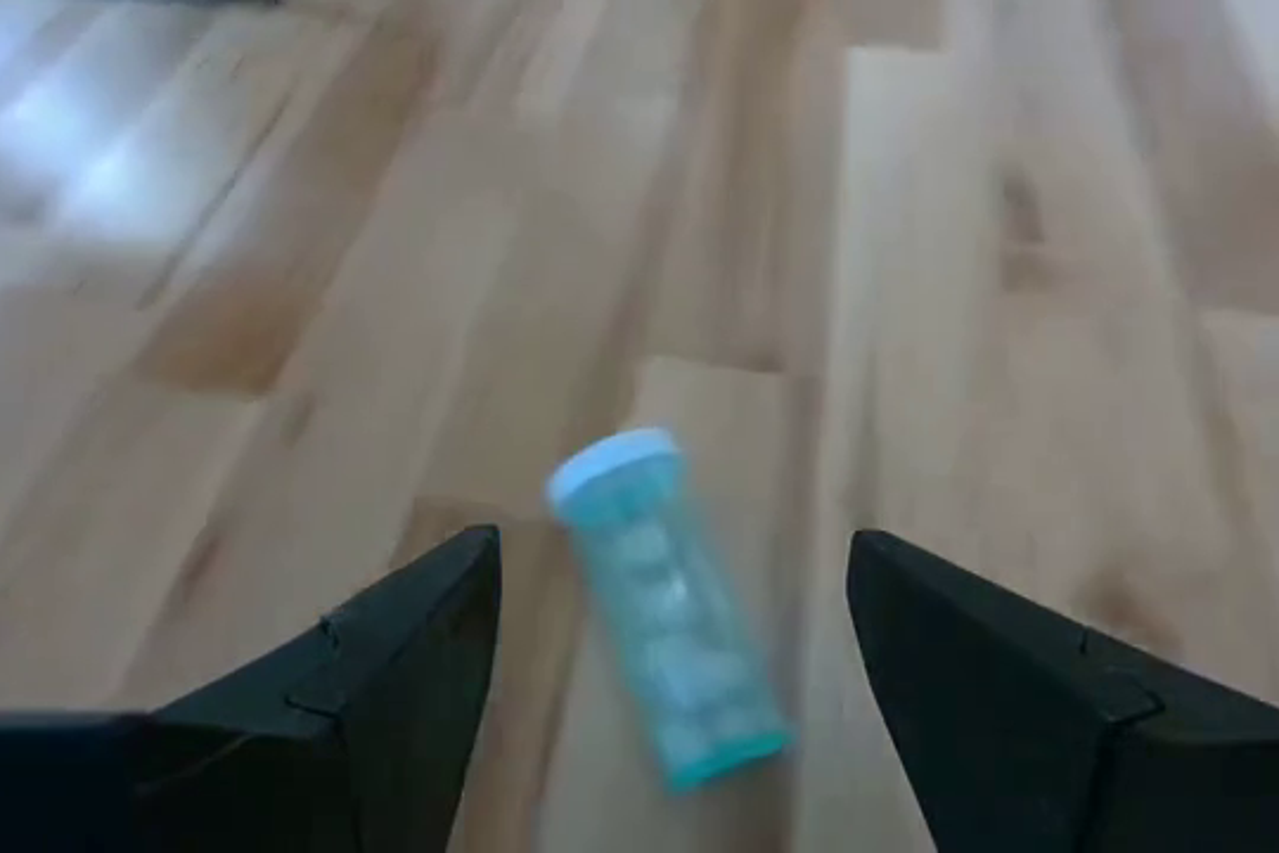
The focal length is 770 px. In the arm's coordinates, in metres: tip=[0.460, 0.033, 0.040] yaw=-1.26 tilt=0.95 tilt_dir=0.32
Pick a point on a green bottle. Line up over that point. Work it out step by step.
Green bottle: pixel (666, 610)
Spot straight below the gripper: (682, 651)
Offset right in the image ≈ -0.003 m
Offset up in the image ≈ 0.008 m
Image right, in the arm's axes = (cos(yaw), sin(yaw)) = (cos(-1.26), sin(-1.26)) = (0.306, -0.952)
Image up, in the arm's axes = (-sin(yaw), cos(yaw)) = (0.952, 0.306)
Move = offset right · image right + offset up · image up = -0.003 · (0.306, -0.952) + 0.008 · (0.952, 0.306) = (0.007, 0.005) m
Goal = tip + move = (0.460, 0.033) + (0.007, 0.005) = (0.467, 0.038) m
Length of the move = √(0.007² + 0.005²) = 0.009 m
Lined up before moving (within 0.02 m)? 0.009 < 0.02, so yes
